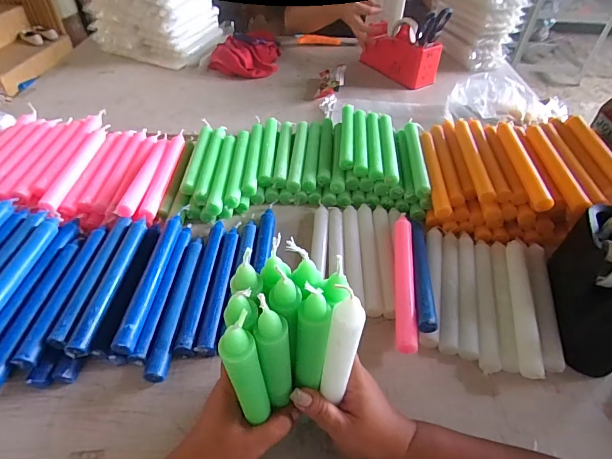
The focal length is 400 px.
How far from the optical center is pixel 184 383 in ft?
1.392

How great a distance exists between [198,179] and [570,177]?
0.538 meters

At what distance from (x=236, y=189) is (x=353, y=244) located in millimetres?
196

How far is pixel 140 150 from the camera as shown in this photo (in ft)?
2.213

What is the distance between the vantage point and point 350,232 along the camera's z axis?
573 millimetres

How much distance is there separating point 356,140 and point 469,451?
1.604 ft

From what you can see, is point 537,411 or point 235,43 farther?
point 235,43

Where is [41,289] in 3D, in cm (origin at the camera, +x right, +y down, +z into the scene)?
(-30.7, 7.0, 46.2)

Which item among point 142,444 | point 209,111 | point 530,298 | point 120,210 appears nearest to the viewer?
point 142,444

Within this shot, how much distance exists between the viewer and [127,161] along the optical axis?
64.8 centimetres

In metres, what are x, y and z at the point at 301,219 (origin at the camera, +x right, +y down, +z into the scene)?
(-0.007, -0.016, 0.610)

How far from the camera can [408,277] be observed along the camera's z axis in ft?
1.606

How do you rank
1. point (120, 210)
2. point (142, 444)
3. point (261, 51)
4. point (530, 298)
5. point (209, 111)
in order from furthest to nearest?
point (261, 51) → point (209, 111) → point (120, 210) → point (530, 298) → point (142, 444)

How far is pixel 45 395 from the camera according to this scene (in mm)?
411

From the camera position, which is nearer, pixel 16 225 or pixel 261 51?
pixel 16 225

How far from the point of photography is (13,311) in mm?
436

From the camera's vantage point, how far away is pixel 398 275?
0.500 meters

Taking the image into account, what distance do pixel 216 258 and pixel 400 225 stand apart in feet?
0.845

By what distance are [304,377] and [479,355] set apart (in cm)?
22.6

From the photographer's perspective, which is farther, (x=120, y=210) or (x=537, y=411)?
(x=120, y=210)

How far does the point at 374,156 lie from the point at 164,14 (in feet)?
2.133

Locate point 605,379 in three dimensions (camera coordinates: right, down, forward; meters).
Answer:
(0.325, 0.163, 0.431)

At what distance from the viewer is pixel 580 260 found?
1.569ft
